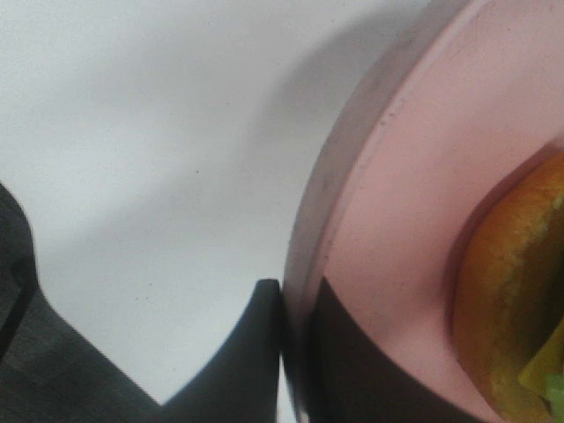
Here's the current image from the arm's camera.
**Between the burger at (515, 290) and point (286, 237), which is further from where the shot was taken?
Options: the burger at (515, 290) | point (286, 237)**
point (286, 237)

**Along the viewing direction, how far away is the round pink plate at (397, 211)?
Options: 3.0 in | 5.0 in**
5.0 in

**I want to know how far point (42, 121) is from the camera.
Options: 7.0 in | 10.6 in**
7.0 in

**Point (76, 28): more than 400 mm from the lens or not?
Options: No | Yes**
No

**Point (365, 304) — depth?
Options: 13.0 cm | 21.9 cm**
13.0 cm

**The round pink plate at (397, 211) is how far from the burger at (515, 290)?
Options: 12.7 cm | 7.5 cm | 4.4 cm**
4.4 cm

